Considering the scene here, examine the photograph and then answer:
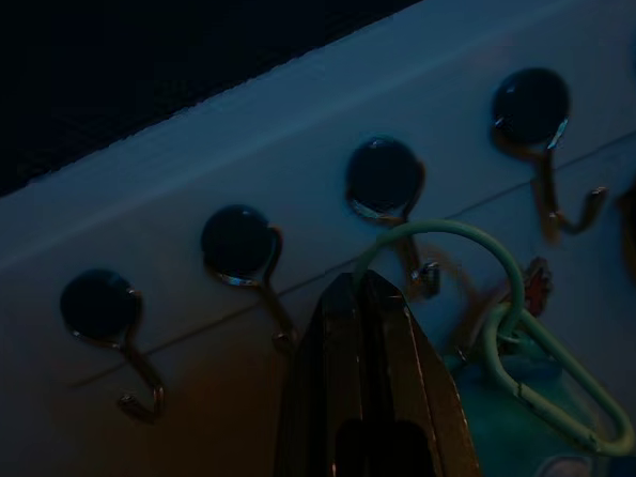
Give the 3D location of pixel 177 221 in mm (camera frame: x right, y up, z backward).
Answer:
(-37, 4, -115)

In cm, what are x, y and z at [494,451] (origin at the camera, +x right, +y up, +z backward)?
(3.8, -4.6, -9.4)

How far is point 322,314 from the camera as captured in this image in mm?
87

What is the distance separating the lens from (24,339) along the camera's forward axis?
0.118 m

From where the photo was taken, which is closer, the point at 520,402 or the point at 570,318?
the point at 520,402

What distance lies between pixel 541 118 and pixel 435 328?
62mm

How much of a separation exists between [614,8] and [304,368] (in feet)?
0.382

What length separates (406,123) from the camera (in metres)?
0.112

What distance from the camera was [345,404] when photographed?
68 millimetres

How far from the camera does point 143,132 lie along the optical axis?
0.112 metres

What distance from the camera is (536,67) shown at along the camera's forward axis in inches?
4.33

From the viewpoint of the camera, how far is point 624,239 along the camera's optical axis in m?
0.123

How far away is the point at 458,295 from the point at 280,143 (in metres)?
0.061

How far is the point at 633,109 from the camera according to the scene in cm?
11.4

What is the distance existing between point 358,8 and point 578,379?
118mm

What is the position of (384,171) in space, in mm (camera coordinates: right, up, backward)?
(17, 18, -114)

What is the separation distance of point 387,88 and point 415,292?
53 mm

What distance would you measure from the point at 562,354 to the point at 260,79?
4.13 inches

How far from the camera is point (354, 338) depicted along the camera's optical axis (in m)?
0.080
